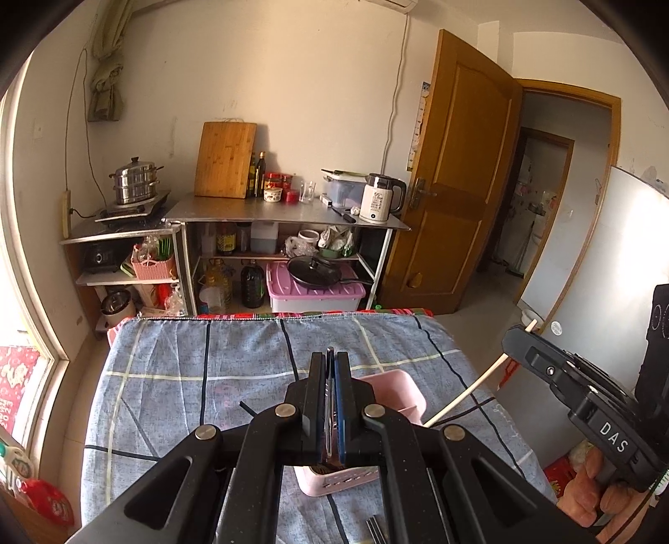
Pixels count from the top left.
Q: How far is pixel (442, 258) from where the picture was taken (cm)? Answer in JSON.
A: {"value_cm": 163.6}
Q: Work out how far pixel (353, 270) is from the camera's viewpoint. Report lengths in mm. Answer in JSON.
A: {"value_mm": 1653}
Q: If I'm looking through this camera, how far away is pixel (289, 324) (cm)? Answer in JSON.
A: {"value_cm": 55.3}
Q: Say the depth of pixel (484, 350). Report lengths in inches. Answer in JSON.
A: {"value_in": 66.9}
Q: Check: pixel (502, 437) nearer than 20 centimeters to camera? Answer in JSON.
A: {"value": false}
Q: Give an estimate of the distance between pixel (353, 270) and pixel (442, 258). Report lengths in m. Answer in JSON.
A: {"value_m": 0.622}
